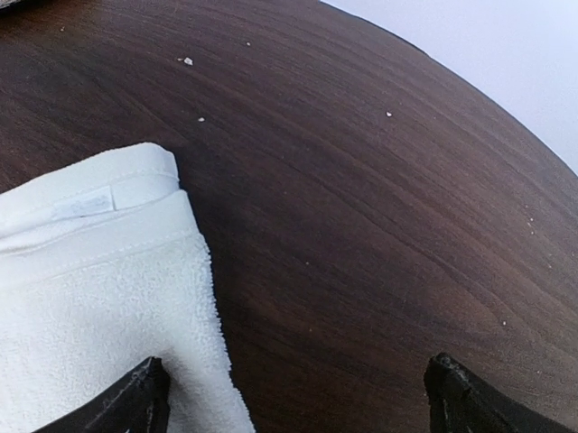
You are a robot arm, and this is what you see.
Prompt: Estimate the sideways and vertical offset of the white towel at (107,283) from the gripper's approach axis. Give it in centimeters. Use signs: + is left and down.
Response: 6.6, -2.9

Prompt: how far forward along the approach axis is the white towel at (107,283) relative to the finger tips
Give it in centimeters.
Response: 1.0

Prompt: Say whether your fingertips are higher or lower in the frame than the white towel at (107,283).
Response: lower

